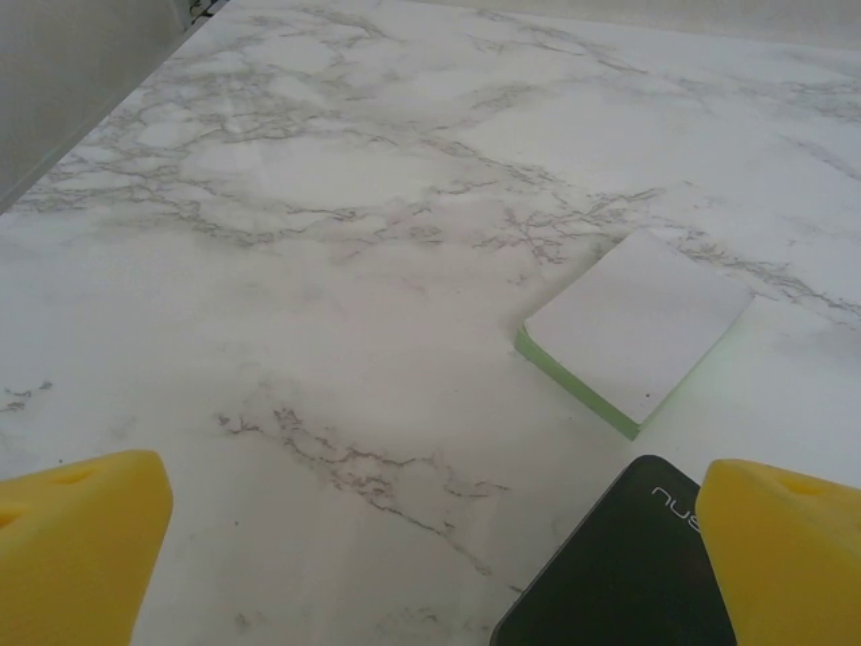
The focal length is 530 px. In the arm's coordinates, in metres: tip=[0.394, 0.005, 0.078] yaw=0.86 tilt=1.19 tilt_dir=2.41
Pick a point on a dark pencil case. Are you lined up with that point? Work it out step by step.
Dark pencil case: at (619, 580)
Spot straight below the gripper: (426, 606)
Offset right in the image ≈ 0.047 m
Offset up in the image ≈ 0.004 m
Image right, in the arm's axes = (cos(yaw), sin(yaw)) = (cos(0.86), sin(0.86)) = (0.652, 0.758)
Image up, in the arm's axes = (-sin(yaw), cos(yaw)) = (-0.758, 0.652)
Move = offset right × image right + offset up × image up = 0.047 × (0.652, 0.758) + 0.004 × (-0.758, 0.652) = (0.028, 0.038) m
New position = tip + move = (0.394, 0.005) + (0.028, 0.038) = (0.422, 0.043) m
Distance to move = √(0.028² + 0.038²) = 0.047 m
Lined up (within 0.02 m)? 0.047 ≥ 0.02, so no
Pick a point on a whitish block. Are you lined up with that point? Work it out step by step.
Whitish block: at (632, 325)
Spot straight below the gripper: (426, 606)
Offset right in the image ≈ 0.073 m
Offset up in the image ≈ 0.092 m
Image right, in the arm's axes = (cos(yaw), sin(yaw)) = (cos(0.86), sin(0.86)) = (0.652, 0.758)
Image up, in the arm's axes = (-sin(yaw), cos(yaw)) = (-0.758, 0.652)
Move = offset right × image right + offset up × image up = 0.073 × (0.652, 0.758) + 0.092 × (-0.758, 0.652) = (-0.022, 0.115) m
New position = tip + move = (0.394, 0.005) + (-0.022, 0.115) = (0.372, 0.120) m
Distance to move = √((-0.022)² + 0.115²) = 0.117 m
Lined up (within 0.02 m)? 0.117 ≥ 0.02, so no
